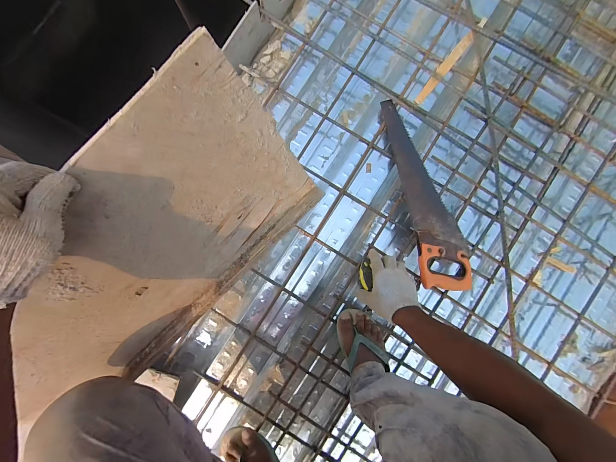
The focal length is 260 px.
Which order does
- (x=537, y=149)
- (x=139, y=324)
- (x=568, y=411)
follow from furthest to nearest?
(x=537, y=149)
(x=139, y=324)
(x=568, y=411)

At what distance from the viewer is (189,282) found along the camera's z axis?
1.511 feet

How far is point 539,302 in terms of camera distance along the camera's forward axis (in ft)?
2.31

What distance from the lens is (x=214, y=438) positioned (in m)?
0.67

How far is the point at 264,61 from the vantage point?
732 millimetres

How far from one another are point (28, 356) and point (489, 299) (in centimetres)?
97.1

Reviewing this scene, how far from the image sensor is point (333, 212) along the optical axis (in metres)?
0.70

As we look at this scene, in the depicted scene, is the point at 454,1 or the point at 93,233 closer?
the point at 93,233

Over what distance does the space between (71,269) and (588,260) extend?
1.09m

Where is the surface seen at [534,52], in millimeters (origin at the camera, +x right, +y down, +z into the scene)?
(635, -501, 728)

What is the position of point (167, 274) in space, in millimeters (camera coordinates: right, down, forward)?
(-226, 70, 418)

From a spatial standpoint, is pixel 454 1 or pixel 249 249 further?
pixel 454 1

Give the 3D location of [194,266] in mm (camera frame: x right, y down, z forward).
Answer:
(-192, 60, 439)

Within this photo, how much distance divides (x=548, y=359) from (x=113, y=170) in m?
0.97

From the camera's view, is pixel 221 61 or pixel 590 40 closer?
pixel 221 61

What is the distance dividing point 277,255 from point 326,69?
1.857 feet

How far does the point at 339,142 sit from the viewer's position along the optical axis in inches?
30.00

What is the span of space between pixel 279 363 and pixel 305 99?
2.472ft

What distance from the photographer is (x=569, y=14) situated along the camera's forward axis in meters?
0.74

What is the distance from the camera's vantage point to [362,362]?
0.58 metres

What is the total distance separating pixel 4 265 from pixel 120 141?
145mm

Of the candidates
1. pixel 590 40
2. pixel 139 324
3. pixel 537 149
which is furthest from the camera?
pixel 590 40

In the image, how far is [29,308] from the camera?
0.32 meters
